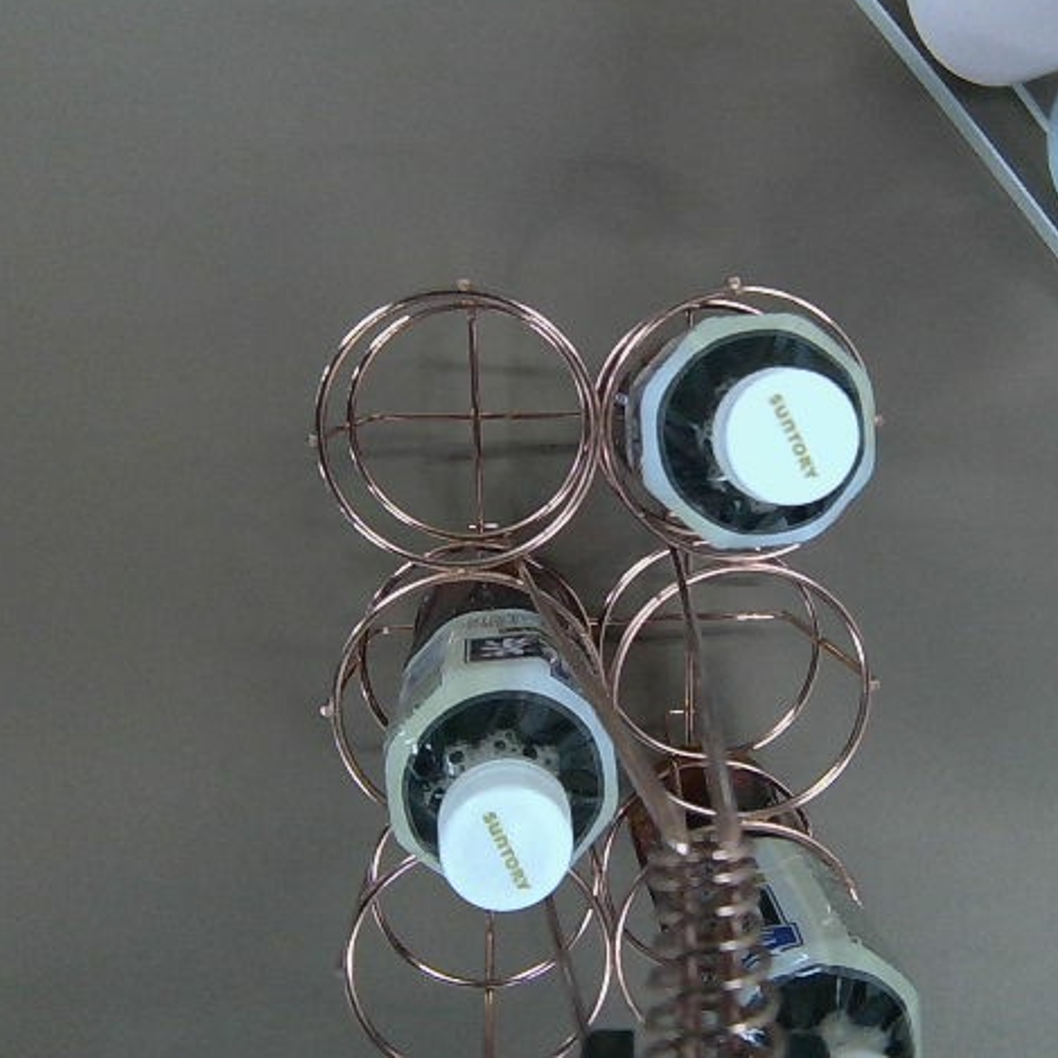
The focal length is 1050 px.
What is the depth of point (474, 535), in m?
0.432
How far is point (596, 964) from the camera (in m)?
0.480
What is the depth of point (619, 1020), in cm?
48.3
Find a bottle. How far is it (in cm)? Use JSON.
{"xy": [501, 788], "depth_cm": 25.0}
